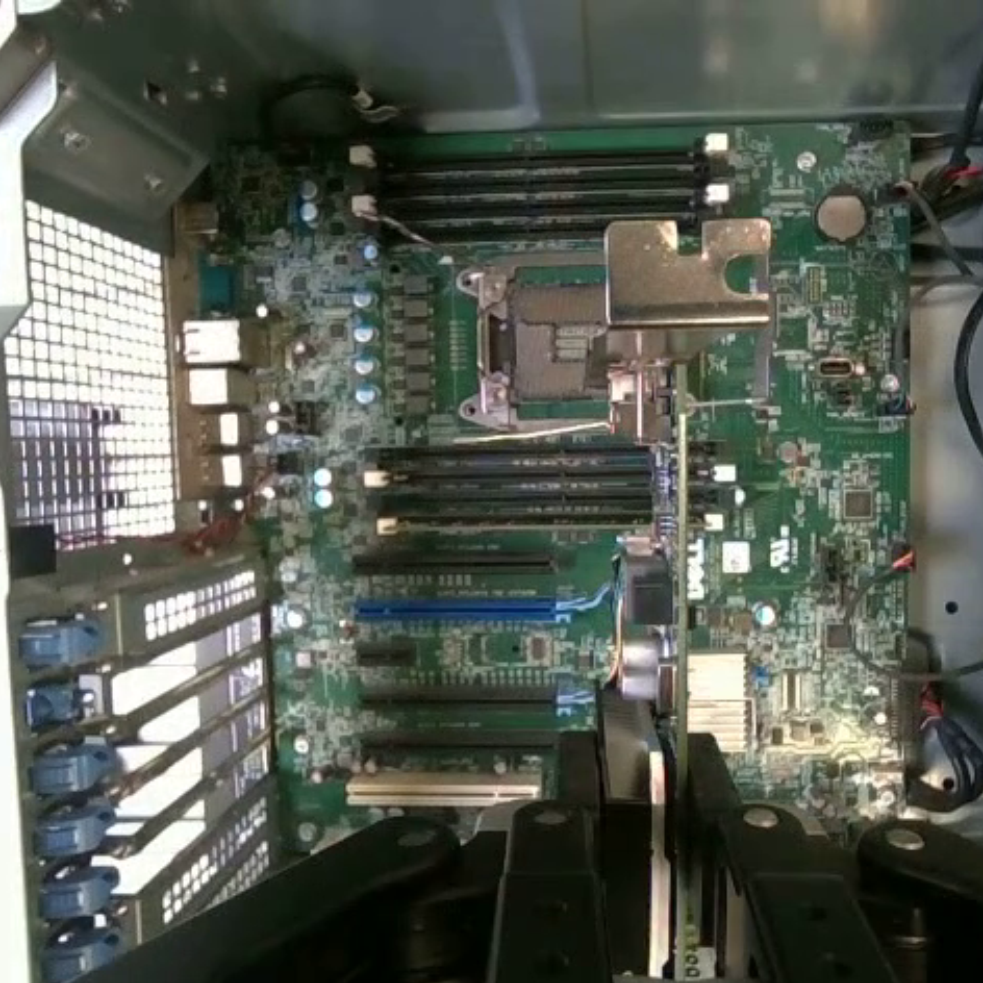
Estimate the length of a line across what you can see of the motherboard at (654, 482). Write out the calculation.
Physical size ≈ 28.2 cm
Edges: (256, 495), (906, 475)
Size in pixels = √((906 − 256)² + (495 − 475)²) = 650 px
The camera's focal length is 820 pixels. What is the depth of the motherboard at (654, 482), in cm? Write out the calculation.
Distance = focal length × physical size / size in pixels = 820 × 28.2 / 650 = 35.6 cm
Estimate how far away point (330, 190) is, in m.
0.355
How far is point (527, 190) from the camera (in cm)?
34.9
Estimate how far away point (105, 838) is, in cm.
26.6
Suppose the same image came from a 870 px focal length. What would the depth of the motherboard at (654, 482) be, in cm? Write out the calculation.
Distance = focal length × physical size / size in pixels = 870 × 28.2 / 650 = 37.7 cm
